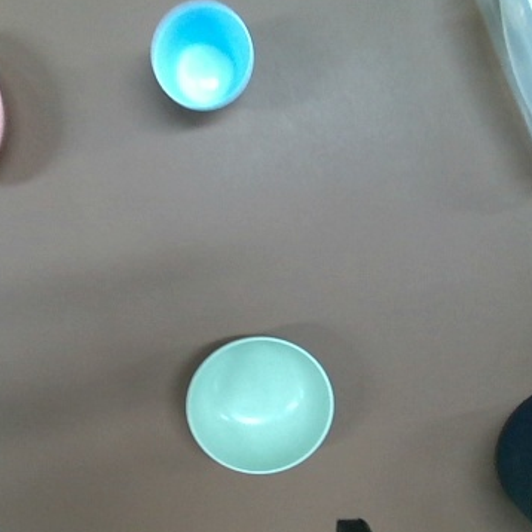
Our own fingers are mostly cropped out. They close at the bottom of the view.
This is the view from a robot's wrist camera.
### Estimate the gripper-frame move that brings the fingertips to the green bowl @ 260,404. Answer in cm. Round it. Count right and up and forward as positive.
[7, -8, 41]

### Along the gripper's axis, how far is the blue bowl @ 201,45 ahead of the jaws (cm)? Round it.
37

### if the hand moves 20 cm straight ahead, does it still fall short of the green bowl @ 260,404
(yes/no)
Yes.

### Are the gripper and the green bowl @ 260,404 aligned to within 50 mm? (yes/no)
No.

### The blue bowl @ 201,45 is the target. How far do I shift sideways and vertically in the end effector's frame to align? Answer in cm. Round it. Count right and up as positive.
[1, 26]

